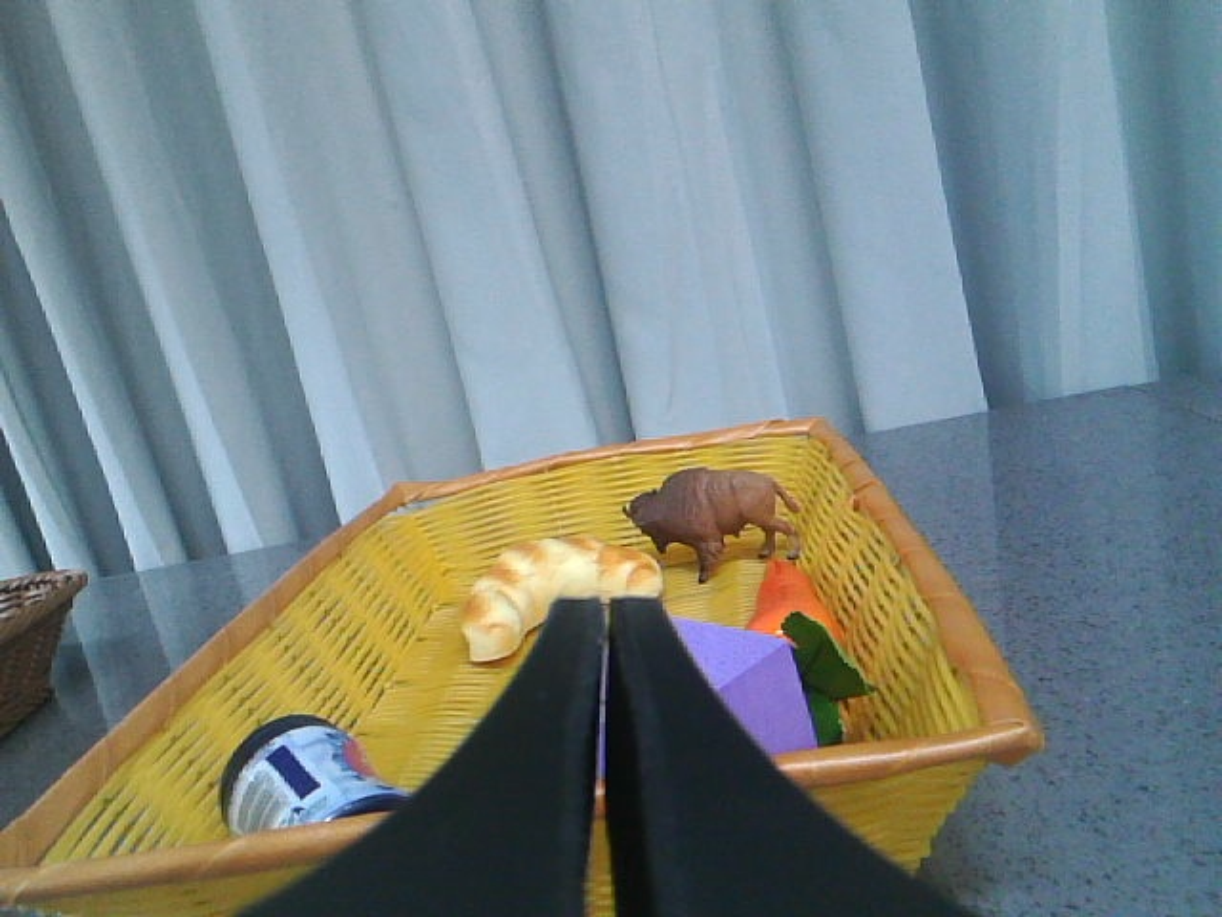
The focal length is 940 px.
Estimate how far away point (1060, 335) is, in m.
0.728
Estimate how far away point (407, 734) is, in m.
0.423
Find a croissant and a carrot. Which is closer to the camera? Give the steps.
Croissant: pixel (541, 572), depth ≈ 50.0 cm
Carrot: pixel (787, 591), depth ≈ 38.9 cm
Compare the depths: 38.9 < 50.0
Answer: carrot
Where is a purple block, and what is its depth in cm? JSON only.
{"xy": [749, 667], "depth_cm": 28.2}
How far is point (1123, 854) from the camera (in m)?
0.276
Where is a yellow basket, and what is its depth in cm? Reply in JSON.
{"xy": [354, 640], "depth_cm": 46.9}
